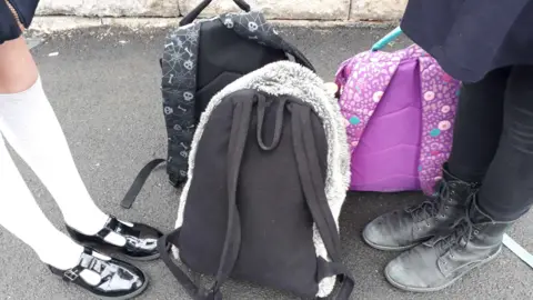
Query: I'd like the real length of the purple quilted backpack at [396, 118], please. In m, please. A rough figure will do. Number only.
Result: 0.3
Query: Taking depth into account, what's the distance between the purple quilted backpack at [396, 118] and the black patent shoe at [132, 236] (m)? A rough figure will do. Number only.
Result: 0.6
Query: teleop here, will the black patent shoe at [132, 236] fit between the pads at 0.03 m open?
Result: no
